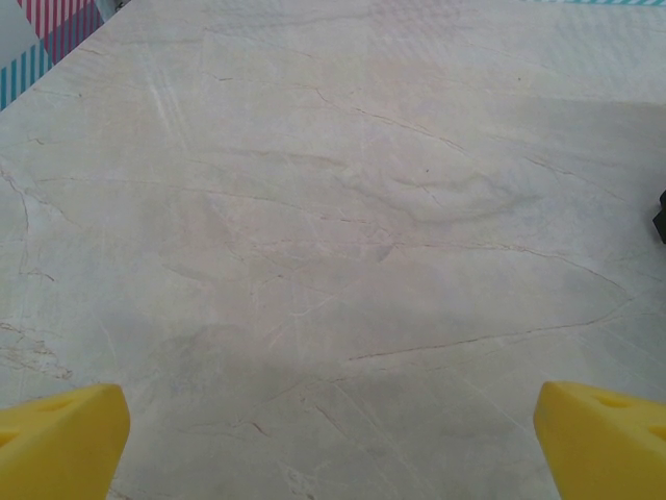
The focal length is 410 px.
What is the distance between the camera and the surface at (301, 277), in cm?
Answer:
17.6
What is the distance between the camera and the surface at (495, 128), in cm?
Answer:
23.5
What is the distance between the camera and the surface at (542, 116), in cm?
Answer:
24.2
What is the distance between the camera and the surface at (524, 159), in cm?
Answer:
21.9
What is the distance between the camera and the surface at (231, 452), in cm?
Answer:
13.5
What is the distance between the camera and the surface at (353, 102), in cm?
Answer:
25.6
